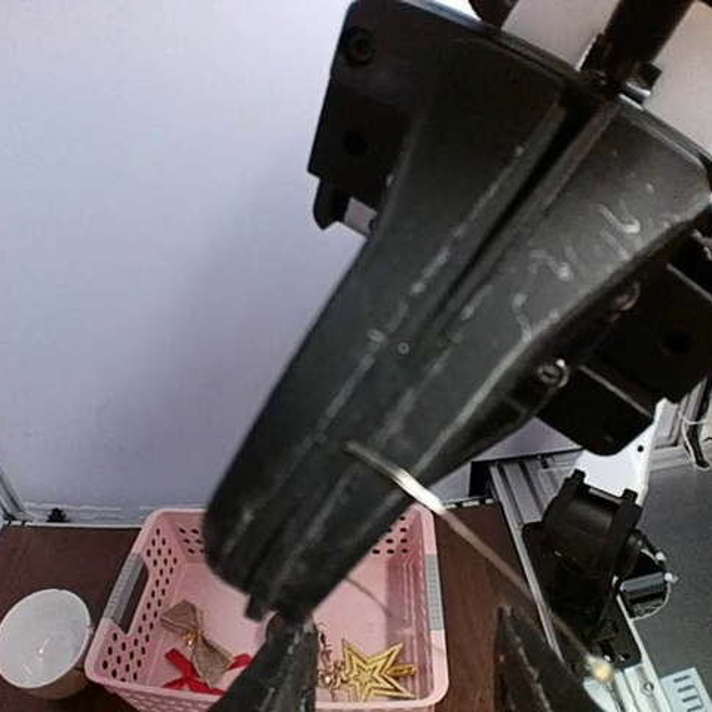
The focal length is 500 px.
(1) Would moving the gripper 10 cm in its pointing direction leave it still before the gold star? Yes or no?
Solution: Yes.
(2) Along the gripper's own up/down axis, how far is the gold star from the gripper's pointing line (centimetres)?
Solution: 31.7 cm down.
(3) How far laterally do the gripper fingers have to travel to be aligned with the gold star (centimetres)?
Solution: 3.1 cm to the left.
